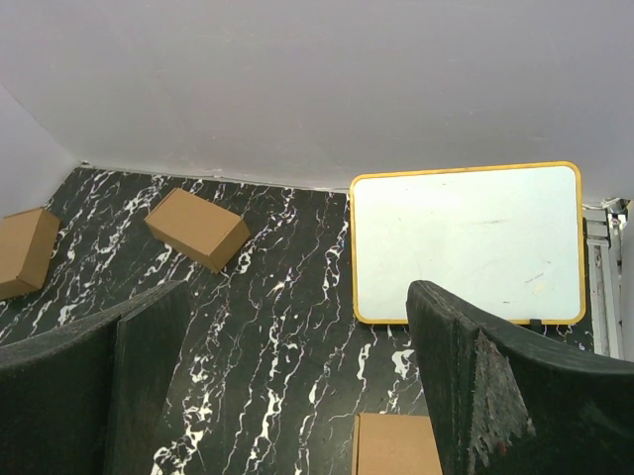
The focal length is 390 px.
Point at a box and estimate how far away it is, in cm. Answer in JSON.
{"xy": [201, 230], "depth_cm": 69.0}
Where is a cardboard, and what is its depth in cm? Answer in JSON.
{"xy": [392, 444], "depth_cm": 45.8}
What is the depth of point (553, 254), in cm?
50.3
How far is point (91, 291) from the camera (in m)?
0.727
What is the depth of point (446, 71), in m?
0.523
